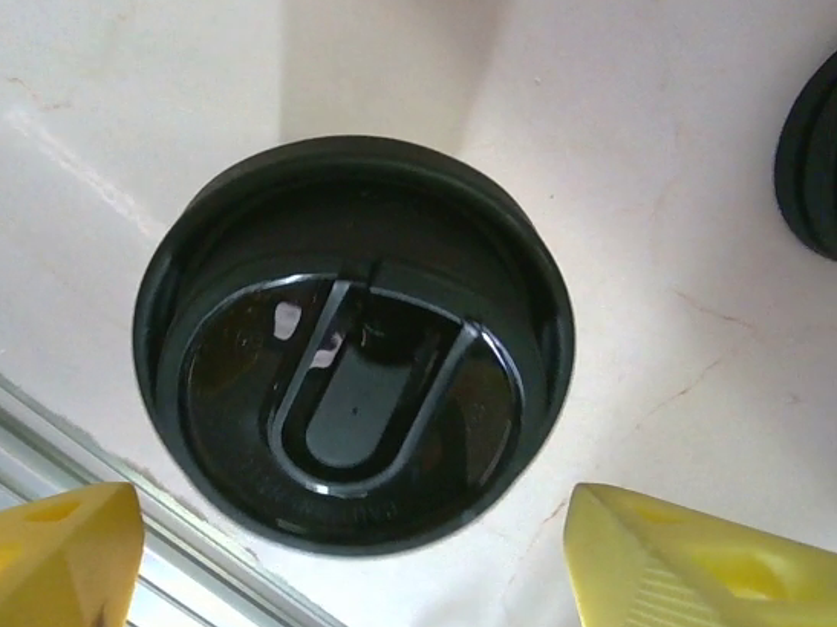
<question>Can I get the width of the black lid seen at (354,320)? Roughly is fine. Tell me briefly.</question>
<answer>That'd be about 79 millimeters.</answer>
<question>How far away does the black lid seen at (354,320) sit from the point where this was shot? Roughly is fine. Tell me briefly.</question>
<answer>The depth is 98 millimeters.</answer>
